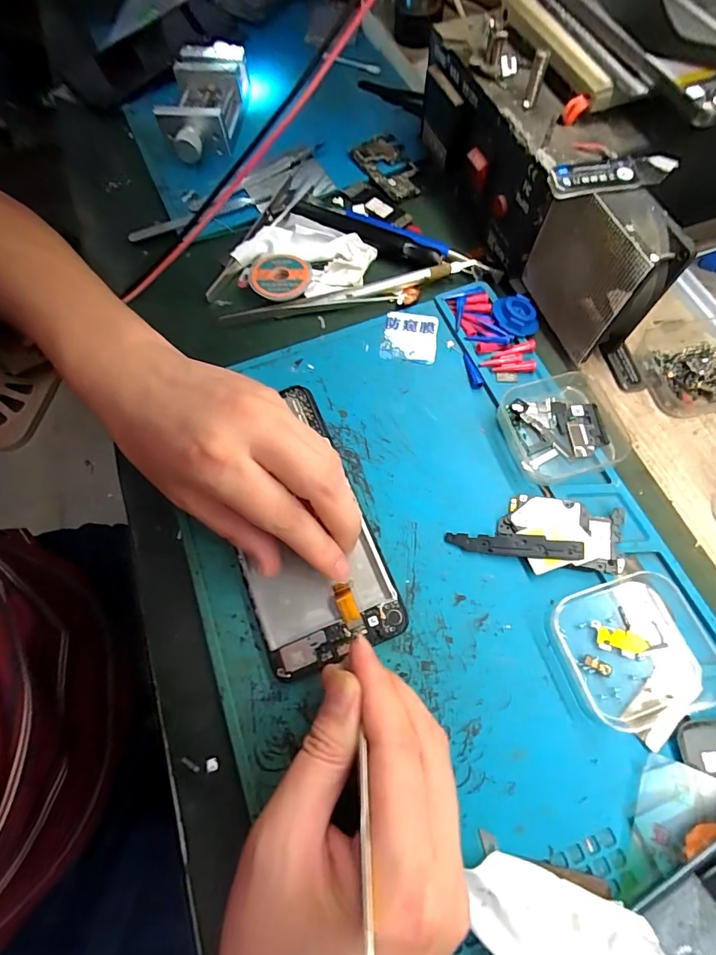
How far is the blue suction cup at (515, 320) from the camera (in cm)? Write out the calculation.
Opposite edges: (492, 316), (537, 316)
True size ≈ 3.1 cm
Size in pixels = 537 − 492 = 45 px
Focal length ≈ 440 px
Depth = focal length × true size ÷ size in pixels = 440 × 3.1 ÷ 45 = 30.3 cm
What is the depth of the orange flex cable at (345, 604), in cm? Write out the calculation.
Opposite edges: (340, 583), (359, 632)
True size ≈ 2.8 cm
Size in pixels = √((359 − 340)² + (632 − 583)²) = 53 px
Depth = focal length × true size ÷ size in pixels = 440 × 2.8 ÷ 53 = 23.2 cm
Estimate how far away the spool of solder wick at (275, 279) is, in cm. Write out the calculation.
Opposite edges: (247, 278), (311, 278)
True size ≈ 4.7 cm
Size in pixels = 311 − 247 = 64 px
Depth = focal length × true size ÷ size in pixels = 440 × 4.7 ÷ 64 = 32.3 cm
